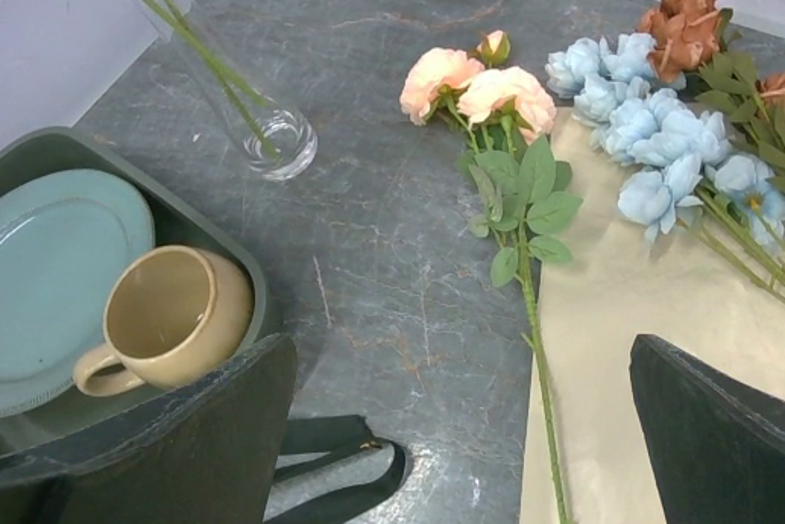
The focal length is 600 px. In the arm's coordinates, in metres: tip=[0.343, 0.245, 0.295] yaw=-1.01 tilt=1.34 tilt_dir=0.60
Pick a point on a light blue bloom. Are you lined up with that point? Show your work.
Light blue bloom: pixel (656, 196)
Where the gripper would land if lowered vertically: (542, 485)
Gap right in the image ~ 0.094 m
Gap up in the image ~ 0.180 m
Image right, in the arm's axes = (cos(yaw), sin(yaw)) = (cos(-1.01), sin(-1.01)) = (0.532, -0.847)
Image up, in the arm's axes = (-sin(yaw), cos(yaw)) = (0.847, 0.532)
Move = gap right * image right + gap up * image up = 0.094 * (0.532, -0.847) + 0.180 * (0.847, 0.532) = (0.202, 0.016) m
New position = tip + move = (0.343, 0.245) + (0.202, 0.016) = (0.545, 0.261) m
Length of the move = sqrt(0.202**2 + 0.016**2) = 0.203 m
Lined up (within 0.02 m)? 0.203 >= 0.02, so no
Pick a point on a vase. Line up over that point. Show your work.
Vase: pixel (267, 128)
Where the gripper would land if lowered vertically: (542, 485)
Gap right in the image ~ -0.213 m
Gap up in the image ~ 0.287 m
Image right, in the arm's axes = (cos(yaw), sin(yaw)) = (cos(-1.01), sin(-1.01)) = (0.532, -0.847)
Image up, in the arm's axes = (-sin(yaw), cos(yaw)) = (0.847, 0.532)
Move = gap right * image right + gap up * image up = -0.213 * (0.532, -0.847) + 0.287 * (0.847, 0.532) = (0.130, 0.333) m
New position = tip + move = (0.343, 0.245) + (0.130, 0.333) = (0.473, 0.578) m
Length of the move = sqrt(0.130**2 + 0.333**2) = 0.357 m
Lined up to begin with (within 0.02 m)? 0.357 >= 0.02, so no
